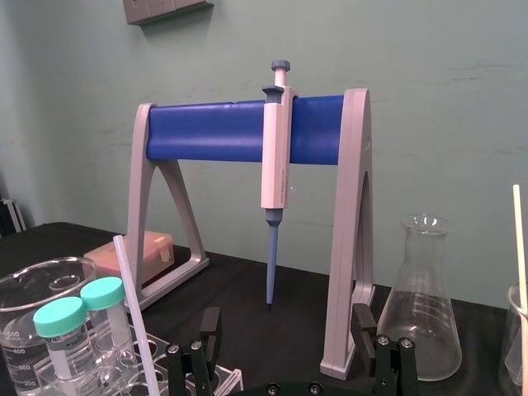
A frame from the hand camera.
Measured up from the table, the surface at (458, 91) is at 25.7 cm.
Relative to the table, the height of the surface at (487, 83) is 26.8 cm.
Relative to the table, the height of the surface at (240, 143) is 22.3 cm.
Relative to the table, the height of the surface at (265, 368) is 0.0 cm.
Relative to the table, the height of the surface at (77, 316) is 12.1 cm.
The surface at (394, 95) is 25.6 cm above the table.
